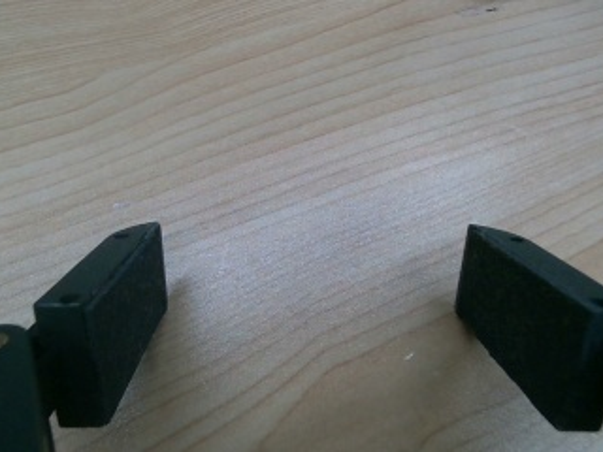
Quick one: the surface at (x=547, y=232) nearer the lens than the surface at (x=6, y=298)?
No
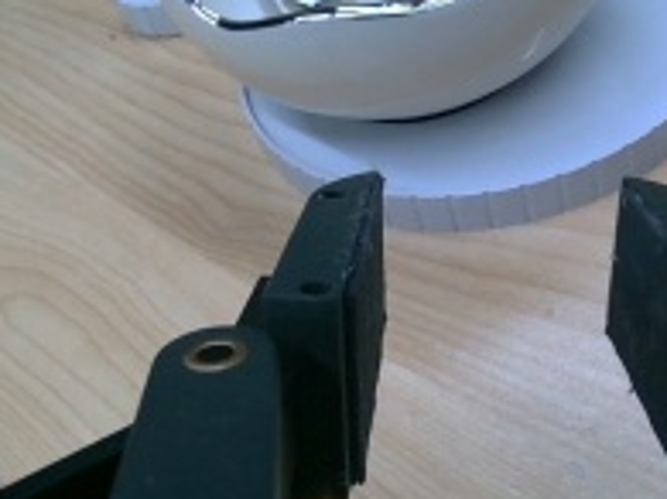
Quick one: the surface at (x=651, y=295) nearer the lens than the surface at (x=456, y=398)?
Yes
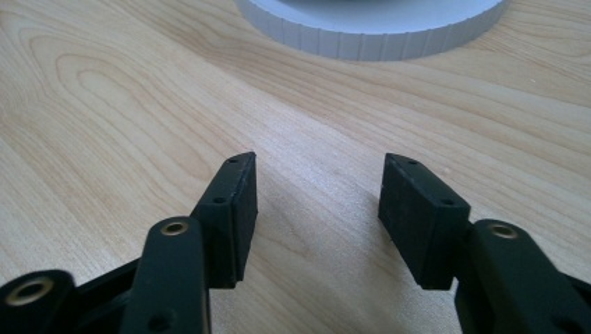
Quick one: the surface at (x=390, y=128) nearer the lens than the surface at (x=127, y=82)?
Yes
